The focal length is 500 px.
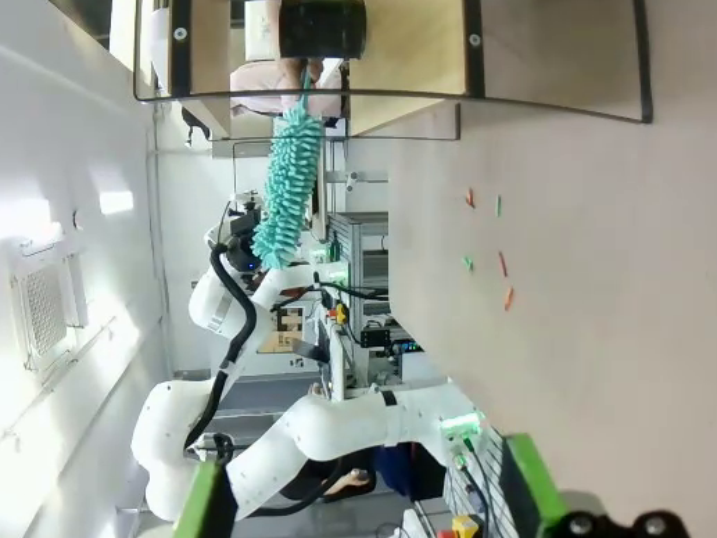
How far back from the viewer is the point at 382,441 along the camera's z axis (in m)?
0.981

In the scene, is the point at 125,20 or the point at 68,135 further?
the point at 125,20

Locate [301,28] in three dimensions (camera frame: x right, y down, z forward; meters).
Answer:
(-0.066, -0.288, 0.548)

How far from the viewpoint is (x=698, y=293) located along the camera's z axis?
29.6 cm

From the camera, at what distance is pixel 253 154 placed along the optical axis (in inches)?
233.16

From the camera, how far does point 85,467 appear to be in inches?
122.42

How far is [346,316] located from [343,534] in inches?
100.36

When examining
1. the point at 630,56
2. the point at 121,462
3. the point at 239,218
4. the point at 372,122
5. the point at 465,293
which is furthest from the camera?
the point at 121,462

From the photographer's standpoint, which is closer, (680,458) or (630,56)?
(680,458)

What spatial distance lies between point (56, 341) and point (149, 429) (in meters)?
2.441

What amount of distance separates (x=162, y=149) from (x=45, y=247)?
3292mm

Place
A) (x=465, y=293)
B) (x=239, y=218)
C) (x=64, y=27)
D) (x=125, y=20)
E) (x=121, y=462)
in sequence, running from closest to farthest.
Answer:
(x=465, y=293) → (x=239, y=218) → (x=64, y=27) → (x=121, y=462) → (x=125, y=20)

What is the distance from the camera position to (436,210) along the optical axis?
2.731 ft

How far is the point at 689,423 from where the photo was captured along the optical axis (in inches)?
11.70

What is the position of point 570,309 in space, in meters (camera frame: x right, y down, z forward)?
(0.210, 0.038, 0.464)

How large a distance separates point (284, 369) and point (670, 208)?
6.028 metres

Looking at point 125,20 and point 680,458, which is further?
point 125,20

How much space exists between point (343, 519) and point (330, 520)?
0.380 feet

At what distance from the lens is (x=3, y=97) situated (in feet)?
7.067

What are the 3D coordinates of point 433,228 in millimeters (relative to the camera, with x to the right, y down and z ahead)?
(129, -71, 856)

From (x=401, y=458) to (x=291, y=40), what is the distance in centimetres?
222.5

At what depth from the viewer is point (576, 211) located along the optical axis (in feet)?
1.465

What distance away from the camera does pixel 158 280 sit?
5872 mm
